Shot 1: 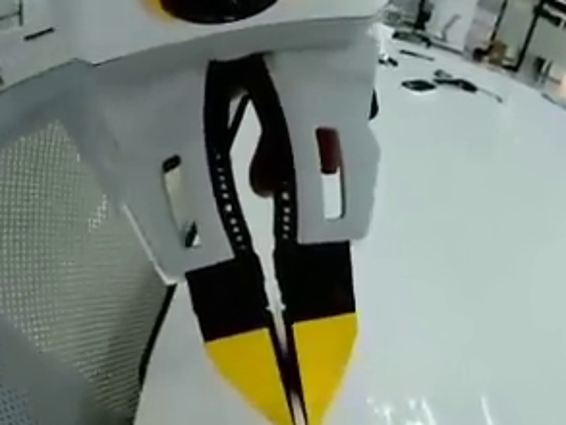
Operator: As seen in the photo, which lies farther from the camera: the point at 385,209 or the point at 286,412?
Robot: the point at 385,209
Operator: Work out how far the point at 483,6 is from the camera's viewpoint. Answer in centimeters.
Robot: around 512.0cm
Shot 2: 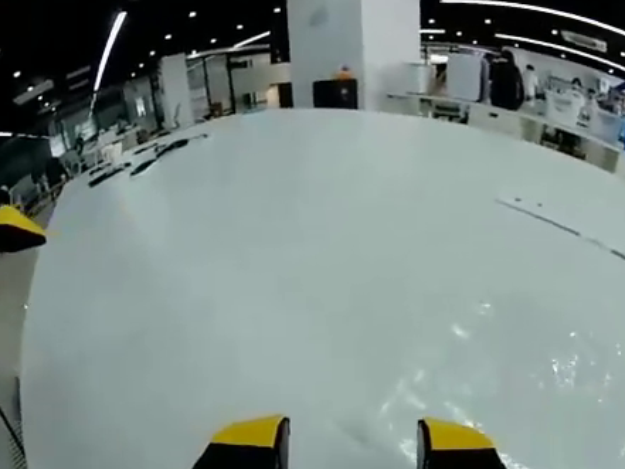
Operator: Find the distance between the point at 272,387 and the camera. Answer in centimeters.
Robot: around 16.7cm
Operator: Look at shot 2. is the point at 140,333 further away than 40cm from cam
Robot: no
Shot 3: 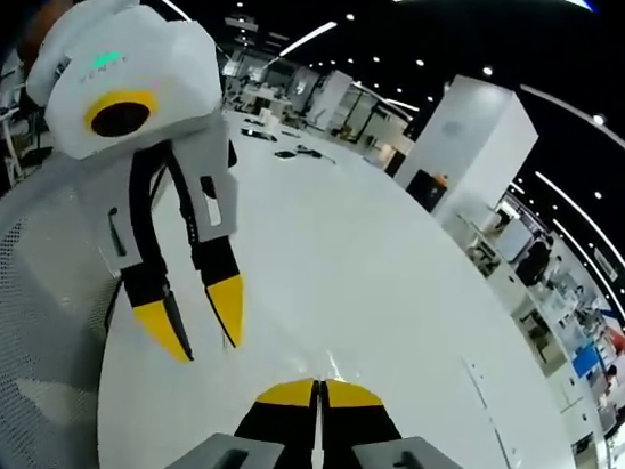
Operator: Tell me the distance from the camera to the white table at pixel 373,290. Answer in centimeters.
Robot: around 44.7cm
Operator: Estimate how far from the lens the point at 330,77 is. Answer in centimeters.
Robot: around 535.2cm
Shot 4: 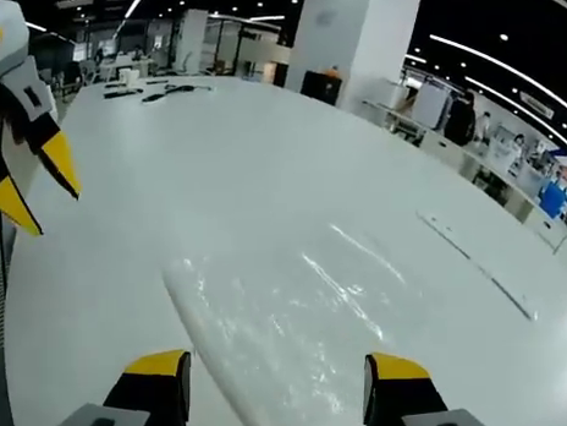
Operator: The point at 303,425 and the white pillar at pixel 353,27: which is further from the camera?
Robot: the white pillar at pixel 353,27
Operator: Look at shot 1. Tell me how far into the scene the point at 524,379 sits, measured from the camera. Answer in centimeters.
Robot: around 25.2cm
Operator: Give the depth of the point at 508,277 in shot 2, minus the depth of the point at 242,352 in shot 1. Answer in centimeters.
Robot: 8.6cm
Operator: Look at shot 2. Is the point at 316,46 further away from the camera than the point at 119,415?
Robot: yes
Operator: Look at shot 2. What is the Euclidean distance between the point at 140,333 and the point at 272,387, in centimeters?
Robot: around 13.3cm
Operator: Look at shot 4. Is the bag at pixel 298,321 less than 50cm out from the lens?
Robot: yes
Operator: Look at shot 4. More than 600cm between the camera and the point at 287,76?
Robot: no
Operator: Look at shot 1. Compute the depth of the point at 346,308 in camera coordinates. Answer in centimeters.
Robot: around 14.8cm
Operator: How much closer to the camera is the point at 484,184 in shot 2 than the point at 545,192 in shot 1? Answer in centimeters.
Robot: 12.5cm
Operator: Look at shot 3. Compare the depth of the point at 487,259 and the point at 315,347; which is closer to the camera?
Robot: the point at 315,347
